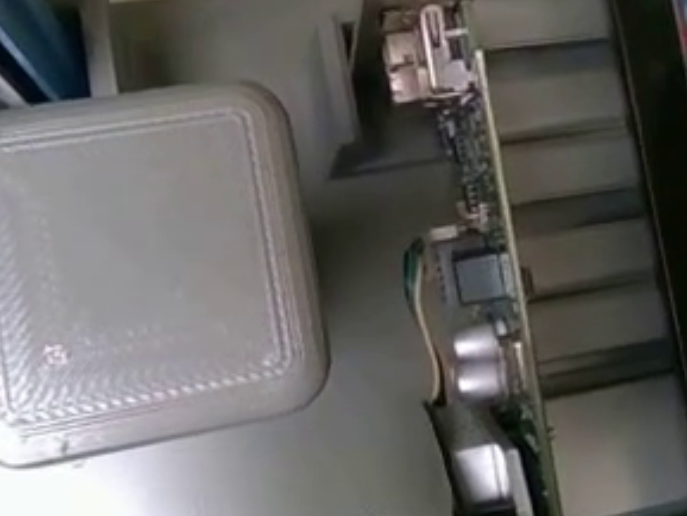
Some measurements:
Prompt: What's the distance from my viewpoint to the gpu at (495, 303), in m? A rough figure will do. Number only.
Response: 0.14

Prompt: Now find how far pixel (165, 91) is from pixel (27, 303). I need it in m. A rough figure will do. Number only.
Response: 0.02

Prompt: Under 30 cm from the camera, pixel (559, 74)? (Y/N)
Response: Y

